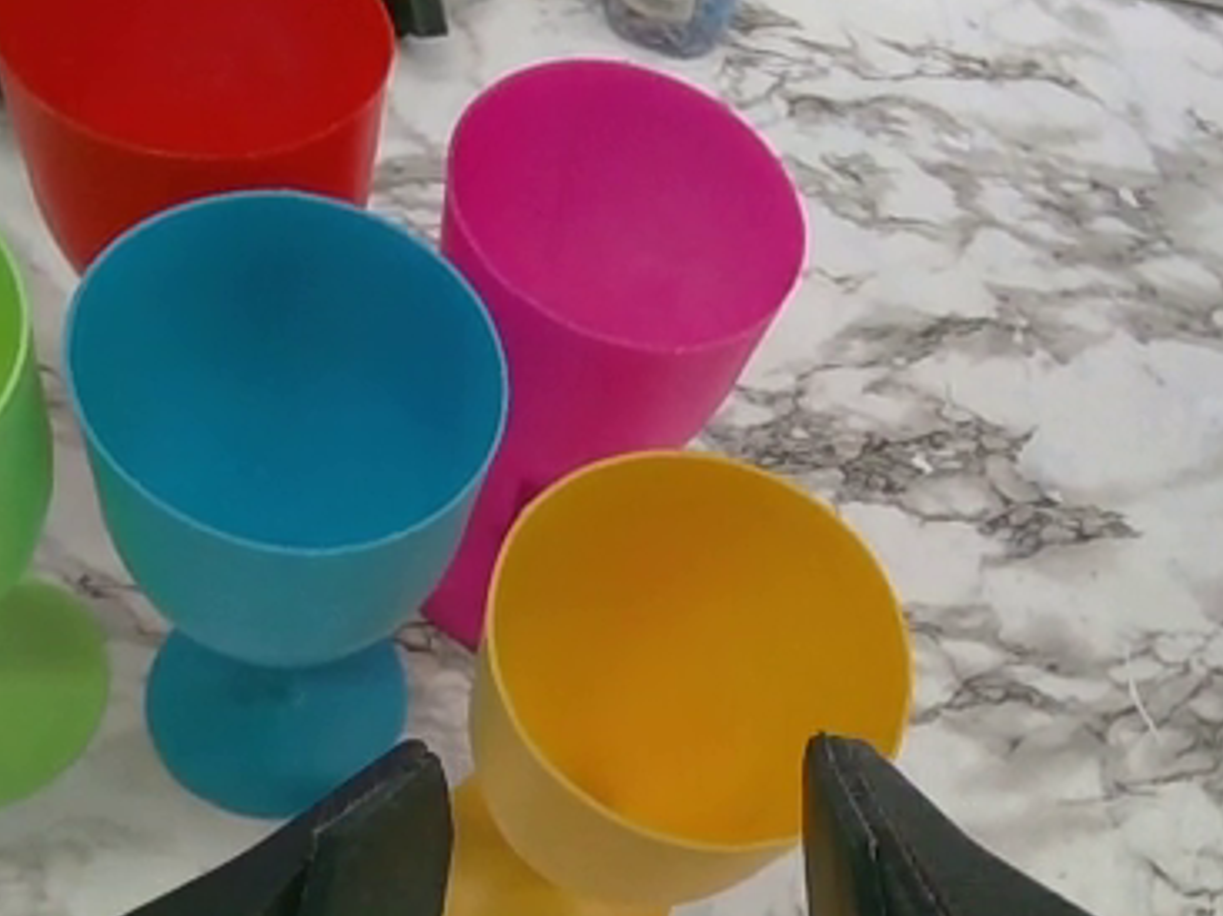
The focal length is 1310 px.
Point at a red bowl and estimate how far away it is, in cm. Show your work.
Position in the image: (188, 48)
Edges: (7, 101), (385, 13)
Apparent span = √((385 - 7)² + (101 - 13)²) = 388 px
Actual span ≈ 8.4 cm
Depth = focal length × actual span / apparent span = 1310 × 8.4 / 388 = 28.4 cm
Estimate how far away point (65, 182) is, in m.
0.276
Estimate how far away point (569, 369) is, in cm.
28.1
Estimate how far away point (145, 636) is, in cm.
38.6
